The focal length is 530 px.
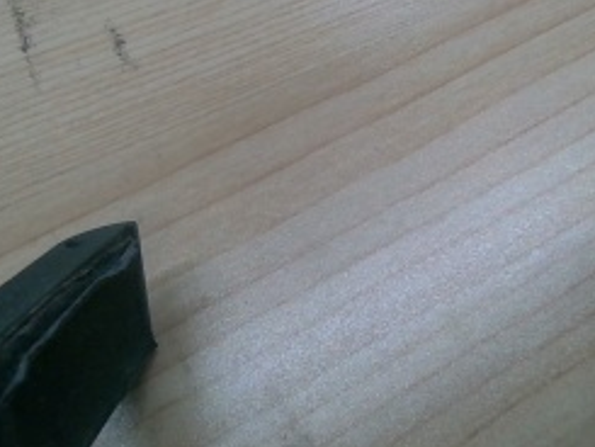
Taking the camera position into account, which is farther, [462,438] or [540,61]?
[540,61]

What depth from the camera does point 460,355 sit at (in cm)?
9.4

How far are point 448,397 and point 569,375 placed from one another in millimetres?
22

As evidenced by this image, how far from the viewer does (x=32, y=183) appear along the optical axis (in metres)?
0.118

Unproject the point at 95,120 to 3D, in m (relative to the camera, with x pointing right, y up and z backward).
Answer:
(-0.046, 0.024, -0.124)

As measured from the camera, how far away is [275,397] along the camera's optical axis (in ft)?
0.310

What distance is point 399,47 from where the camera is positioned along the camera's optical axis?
0.126 meters

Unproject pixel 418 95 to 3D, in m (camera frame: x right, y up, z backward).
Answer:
(0.028, 0.029, -0.119)

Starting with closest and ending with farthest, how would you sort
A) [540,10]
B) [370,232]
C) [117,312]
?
[117,312] < [370,232] < [540,10]

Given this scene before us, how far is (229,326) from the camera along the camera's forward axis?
100 mm

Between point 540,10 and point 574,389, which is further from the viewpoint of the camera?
point 540,10

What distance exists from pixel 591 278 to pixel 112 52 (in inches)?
4.73

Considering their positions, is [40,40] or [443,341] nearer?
[443,341]

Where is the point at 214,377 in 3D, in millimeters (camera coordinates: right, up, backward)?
(-15, -28, -97)

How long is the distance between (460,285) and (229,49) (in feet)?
0.258

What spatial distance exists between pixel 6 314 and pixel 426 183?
0.078 meters

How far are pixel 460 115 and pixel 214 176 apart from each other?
5.6 centimetres

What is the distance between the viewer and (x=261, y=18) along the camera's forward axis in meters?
0.134

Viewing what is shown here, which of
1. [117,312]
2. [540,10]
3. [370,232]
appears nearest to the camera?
[117,312]

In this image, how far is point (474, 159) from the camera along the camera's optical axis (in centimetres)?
11.1

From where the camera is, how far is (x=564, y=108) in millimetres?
115

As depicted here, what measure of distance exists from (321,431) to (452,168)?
0.059 m

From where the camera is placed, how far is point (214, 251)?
0.107 m
